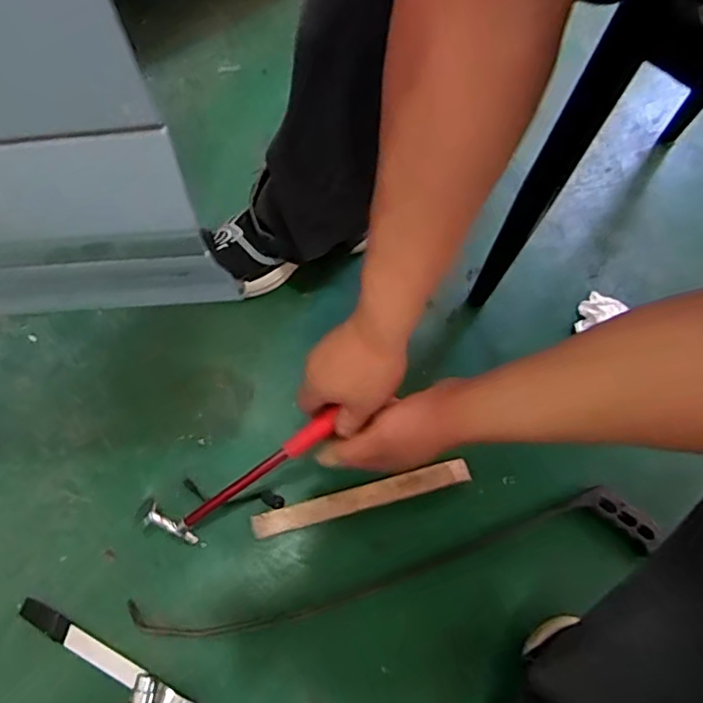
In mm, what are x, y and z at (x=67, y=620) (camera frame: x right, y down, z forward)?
(-332, 315, 601)

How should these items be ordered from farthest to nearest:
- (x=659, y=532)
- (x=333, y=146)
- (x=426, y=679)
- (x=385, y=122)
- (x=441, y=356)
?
(x=441, y=356), (x=659, y=532), (x=426, y=679), (x=333, y=146), (x=385, y=122)

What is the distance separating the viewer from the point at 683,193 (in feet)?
3.131

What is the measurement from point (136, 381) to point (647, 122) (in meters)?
0.916

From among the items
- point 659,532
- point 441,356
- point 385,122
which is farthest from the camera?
point 441,356

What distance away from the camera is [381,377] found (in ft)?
1.590

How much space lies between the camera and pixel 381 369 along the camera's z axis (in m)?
0.479

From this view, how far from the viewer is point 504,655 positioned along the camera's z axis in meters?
0.644

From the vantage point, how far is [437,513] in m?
0.705

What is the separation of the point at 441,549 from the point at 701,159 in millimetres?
751

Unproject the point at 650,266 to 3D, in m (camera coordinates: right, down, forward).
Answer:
(0.441, -0.121, 0.892)

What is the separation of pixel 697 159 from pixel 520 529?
0.673 meters

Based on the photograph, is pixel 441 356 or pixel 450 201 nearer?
pixel 450 201

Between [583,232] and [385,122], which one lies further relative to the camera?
[583,232]

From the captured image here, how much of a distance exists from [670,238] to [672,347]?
0.676 metres

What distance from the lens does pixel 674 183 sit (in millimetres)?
960

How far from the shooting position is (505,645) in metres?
0.668

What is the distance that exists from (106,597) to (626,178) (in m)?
0.976

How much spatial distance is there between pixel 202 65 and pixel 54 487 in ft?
2.450

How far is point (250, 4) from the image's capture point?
42.29 inches

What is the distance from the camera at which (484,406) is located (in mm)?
434

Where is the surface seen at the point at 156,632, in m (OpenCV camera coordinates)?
(-0.227, 0.329, 0.607)
